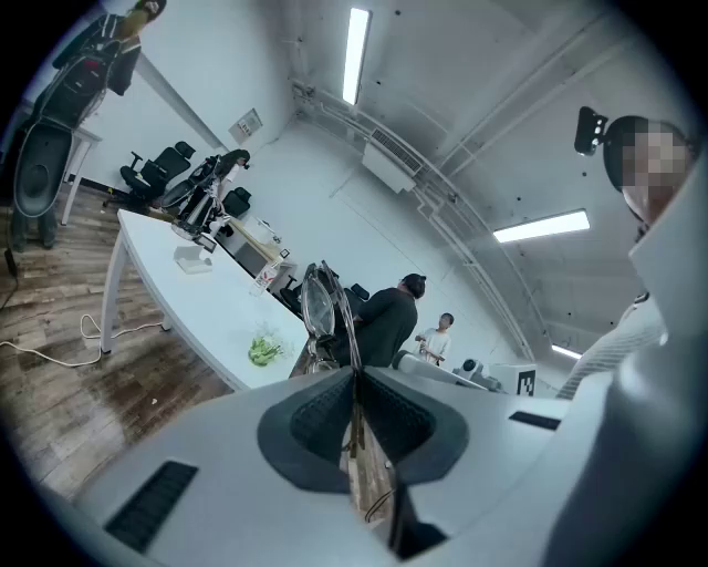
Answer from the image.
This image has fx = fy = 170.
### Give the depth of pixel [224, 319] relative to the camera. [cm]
Roughly 45.4 cm.

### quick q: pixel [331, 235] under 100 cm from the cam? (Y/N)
N

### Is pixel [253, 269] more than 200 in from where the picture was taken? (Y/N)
N

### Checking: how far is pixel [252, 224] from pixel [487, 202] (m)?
About 3.484 m, straight-line.

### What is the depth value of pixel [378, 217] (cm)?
Depth: 285.2 cm.

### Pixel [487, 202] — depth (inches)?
84.7 in or so.

